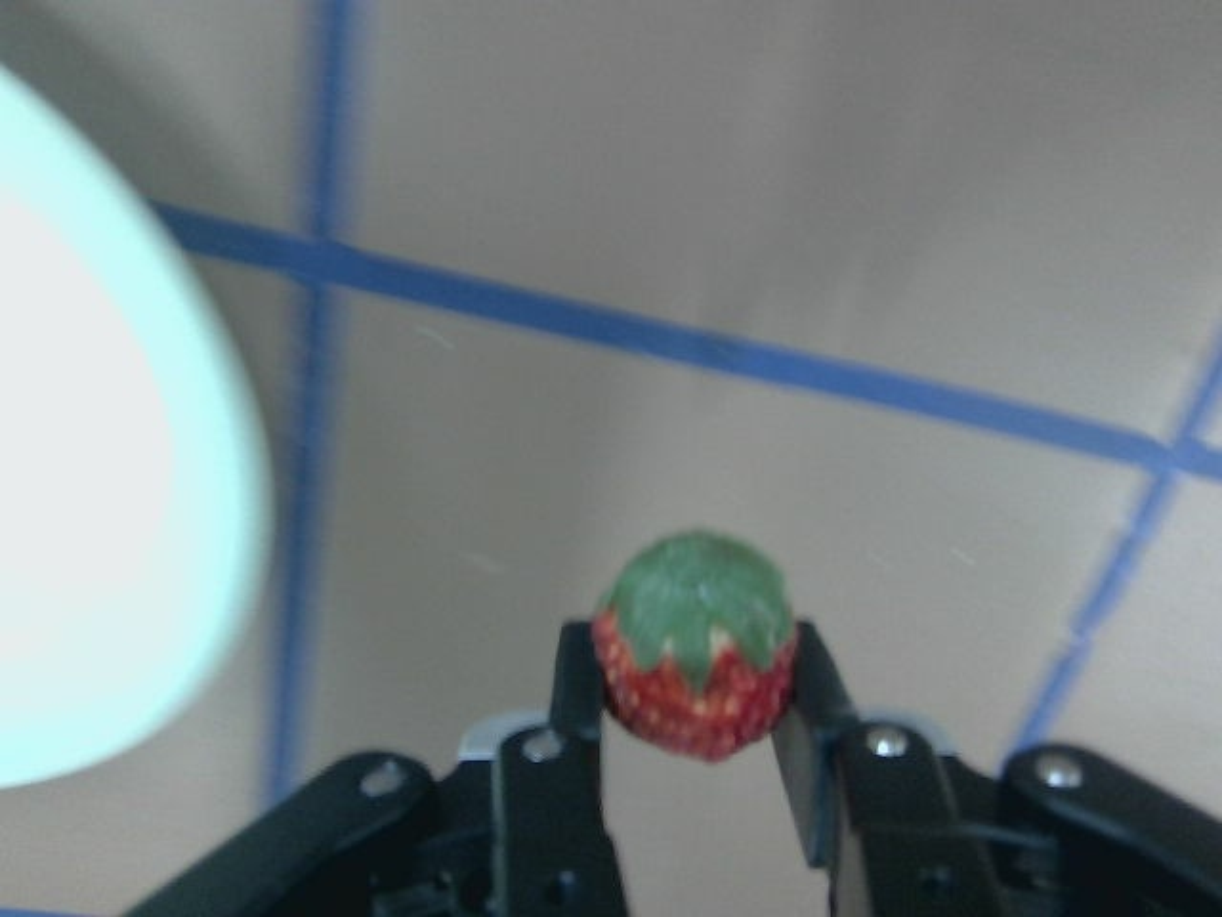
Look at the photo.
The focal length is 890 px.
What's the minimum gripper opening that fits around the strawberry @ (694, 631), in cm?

Width-wise, the strawberry @ (694, 631) comes in at 3.0cm.

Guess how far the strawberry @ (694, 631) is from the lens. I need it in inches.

The depth of the strawberry @ (694, 631) is 5.2in.

